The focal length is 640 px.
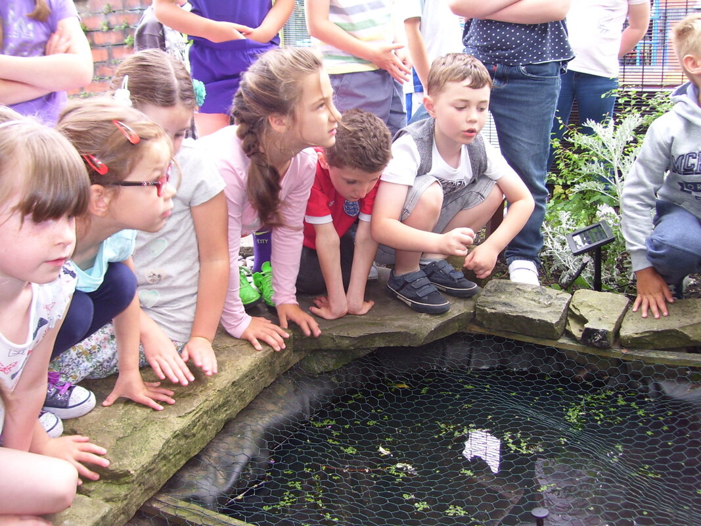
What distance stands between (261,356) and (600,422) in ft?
3.86

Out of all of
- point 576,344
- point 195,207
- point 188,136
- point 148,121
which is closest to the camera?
point 148,121

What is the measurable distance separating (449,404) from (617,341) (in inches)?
27.0

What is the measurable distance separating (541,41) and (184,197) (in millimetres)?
1595

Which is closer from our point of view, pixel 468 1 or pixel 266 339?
pixel 266 339

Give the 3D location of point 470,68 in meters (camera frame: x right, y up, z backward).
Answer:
(0.45, 0.73, -2.43)

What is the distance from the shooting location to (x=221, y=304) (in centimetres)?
208

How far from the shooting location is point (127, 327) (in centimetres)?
184

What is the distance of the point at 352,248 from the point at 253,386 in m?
0.84

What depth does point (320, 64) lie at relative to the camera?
7.05ft

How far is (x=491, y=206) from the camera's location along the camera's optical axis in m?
2.69

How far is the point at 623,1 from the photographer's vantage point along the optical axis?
3.28 metres

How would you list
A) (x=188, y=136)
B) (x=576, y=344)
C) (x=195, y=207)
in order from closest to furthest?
(x=195, y=207)
(x=576, y=344)
(x=188, y=136)

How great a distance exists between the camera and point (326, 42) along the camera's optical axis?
268 cm

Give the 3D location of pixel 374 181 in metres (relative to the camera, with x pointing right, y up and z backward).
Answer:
(0.09, 0.30, -2.37)

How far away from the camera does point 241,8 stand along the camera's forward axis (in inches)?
104

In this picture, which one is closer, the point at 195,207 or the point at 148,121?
the point at 148,121

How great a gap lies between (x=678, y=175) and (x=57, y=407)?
235 centimetres

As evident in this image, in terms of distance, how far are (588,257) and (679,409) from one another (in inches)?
34.9

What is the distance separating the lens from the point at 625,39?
3512 millimetres

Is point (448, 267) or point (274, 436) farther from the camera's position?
point (448, 267)

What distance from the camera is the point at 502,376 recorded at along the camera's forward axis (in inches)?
98.5

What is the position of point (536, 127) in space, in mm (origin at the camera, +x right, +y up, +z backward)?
(786, 571, -2717)
